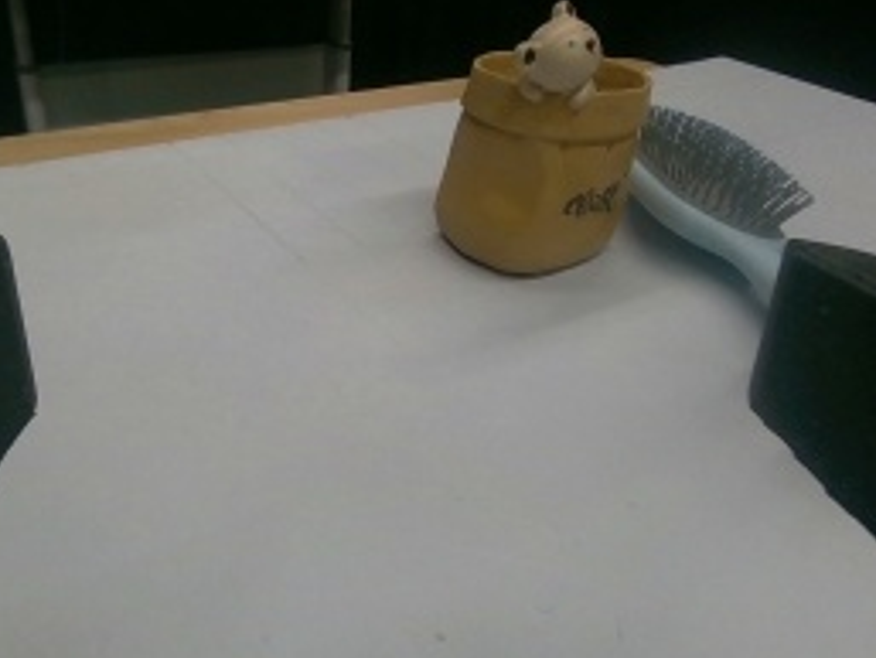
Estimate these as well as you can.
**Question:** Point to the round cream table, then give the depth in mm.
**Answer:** Not visible.

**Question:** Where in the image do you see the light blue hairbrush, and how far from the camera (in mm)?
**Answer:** (724, 172), 340mm

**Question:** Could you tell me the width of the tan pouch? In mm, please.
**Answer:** 73

